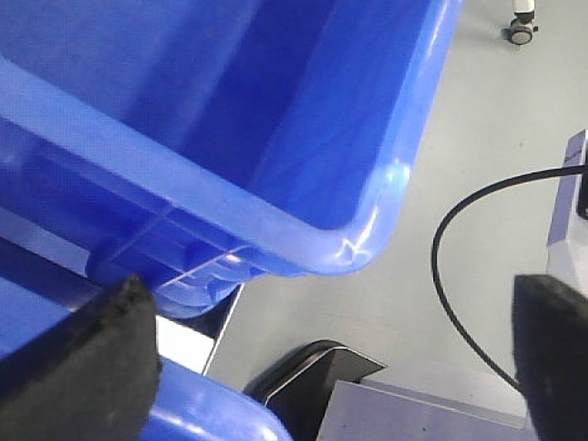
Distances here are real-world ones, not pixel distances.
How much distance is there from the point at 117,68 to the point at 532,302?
0.998ft

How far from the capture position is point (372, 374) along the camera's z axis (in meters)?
1.186

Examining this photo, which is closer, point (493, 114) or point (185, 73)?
point (185, 73)

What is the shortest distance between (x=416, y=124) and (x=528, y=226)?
1.356 metres

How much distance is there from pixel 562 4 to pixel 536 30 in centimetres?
20.6

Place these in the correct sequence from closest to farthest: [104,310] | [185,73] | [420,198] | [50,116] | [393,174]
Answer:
[104,310] < [50,116] < [393,174] < [185,73] < [420,198]

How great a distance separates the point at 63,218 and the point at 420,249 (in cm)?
115.7

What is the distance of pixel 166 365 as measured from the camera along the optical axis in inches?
6.65

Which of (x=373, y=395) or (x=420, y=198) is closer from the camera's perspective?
(x=373, y=395)

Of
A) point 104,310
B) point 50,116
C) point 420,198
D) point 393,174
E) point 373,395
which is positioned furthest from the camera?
point 420,198

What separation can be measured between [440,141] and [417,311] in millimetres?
427

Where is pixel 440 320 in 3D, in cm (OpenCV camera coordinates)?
(31.5, 21.5, 132.3)

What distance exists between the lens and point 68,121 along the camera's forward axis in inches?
6.74

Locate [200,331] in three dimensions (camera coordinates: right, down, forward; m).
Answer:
(-0.048, 0.057, 0.325)

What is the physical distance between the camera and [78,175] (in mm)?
203

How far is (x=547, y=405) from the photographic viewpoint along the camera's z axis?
0.337 feet

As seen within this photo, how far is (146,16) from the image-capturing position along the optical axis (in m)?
0.370

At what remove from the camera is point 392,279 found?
131.3 cm

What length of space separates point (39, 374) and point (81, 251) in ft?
0.809

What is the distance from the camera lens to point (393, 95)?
0.231 m

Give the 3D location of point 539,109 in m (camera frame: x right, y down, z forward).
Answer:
(0.668, -0.301, 1.614)

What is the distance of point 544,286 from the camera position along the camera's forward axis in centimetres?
10.2
